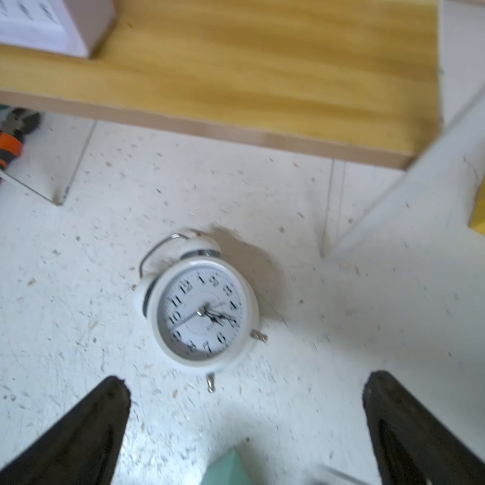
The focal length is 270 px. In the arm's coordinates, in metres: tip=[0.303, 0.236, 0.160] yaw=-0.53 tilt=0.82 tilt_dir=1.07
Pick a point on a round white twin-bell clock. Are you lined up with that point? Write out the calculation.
Round white twin-bell clock: at (204, 312)
Where the gripper would land, going straight down: (248, 364)
Gap right in the image ≈ -0.033 m
Gap up in the image ≈ 0.036 m
Image right, in the arm's axes = (cos(yaw), sin(yaw)) = (cos(-0.53), sin(-0.53)) = (0.863, -0.506)
Image up, in the arm's axes = (-sin(yaw), cos(yaw)) = (0.506, 0.863)
Move = gap right × image right + gap up × image up = -0.033 × (0.863, -0.506) + 0.036 × (0.506, 0.863) = (-0.010, 0.048) m
Target = tip + move = (0.303, 0.236) + (-0.010, 0.048) = (0.293, 0.284) m
Length of the move = √((-0.010)² + 0.048²) = 0.049 m
Lined up (within 0.02 m)? 0.049 ≥ 0.02, so no
